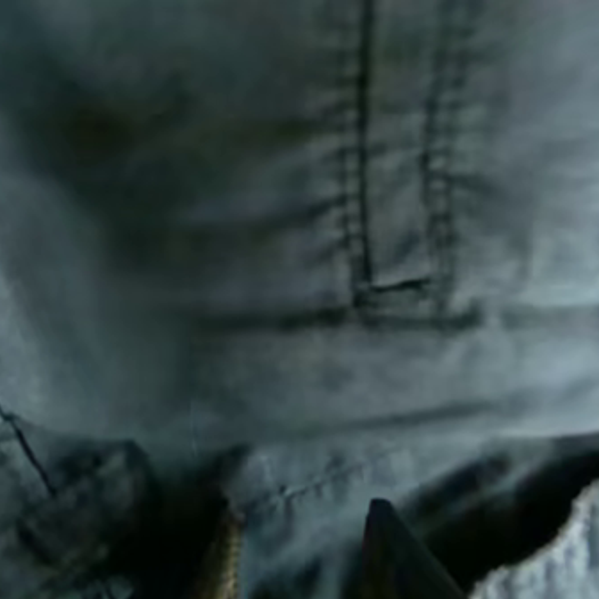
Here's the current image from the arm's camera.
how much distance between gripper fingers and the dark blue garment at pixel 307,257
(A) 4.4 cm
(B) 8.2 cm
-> (A)
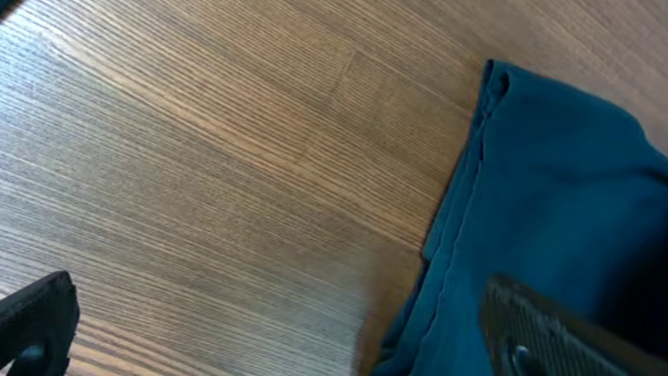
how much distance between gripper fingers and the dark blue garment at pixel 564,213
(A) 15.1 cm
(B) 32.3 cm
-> (B)
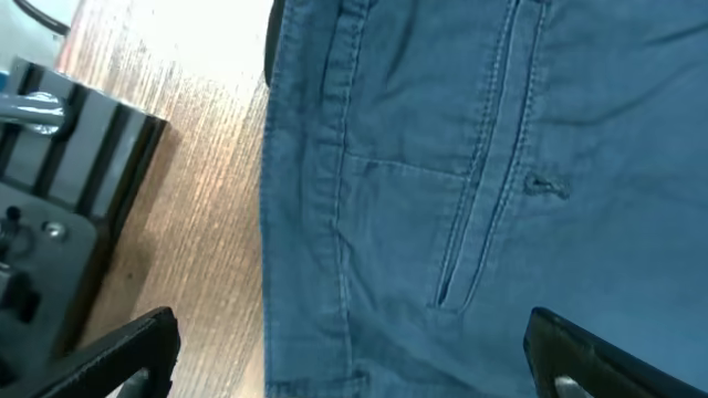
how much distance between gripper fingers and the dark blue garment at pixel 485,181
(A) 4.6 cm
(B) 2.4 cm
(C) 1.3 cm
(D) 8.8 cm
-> (D)
